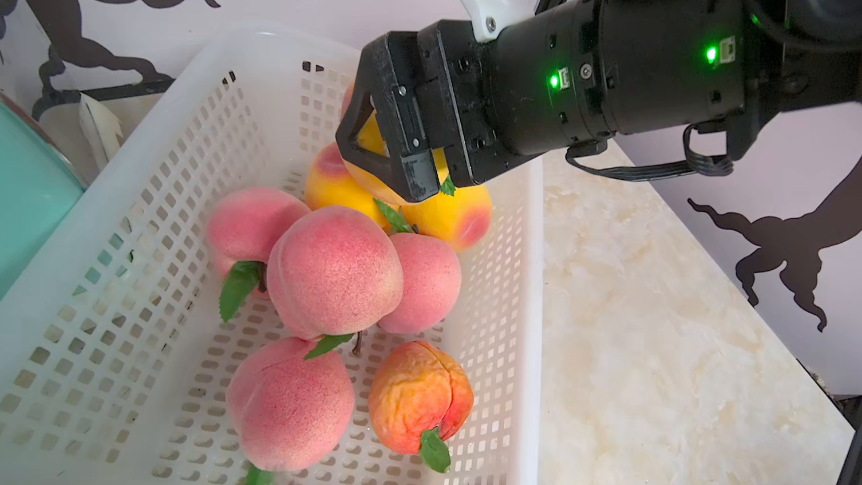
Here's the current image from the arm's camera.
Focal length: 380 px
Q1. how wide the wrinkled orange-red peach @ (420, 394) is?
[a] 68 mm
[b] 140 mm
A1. [a]

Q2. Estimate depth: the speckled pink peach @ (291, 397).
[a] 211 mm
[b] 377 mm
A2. [a]

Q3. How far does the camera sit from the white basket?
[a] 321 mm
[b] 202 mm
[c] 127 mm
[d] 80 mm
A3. [b]

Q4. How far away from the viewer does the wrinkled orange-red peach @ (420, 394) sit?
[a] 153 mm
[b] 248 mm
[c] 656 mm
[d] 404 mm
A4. [b]

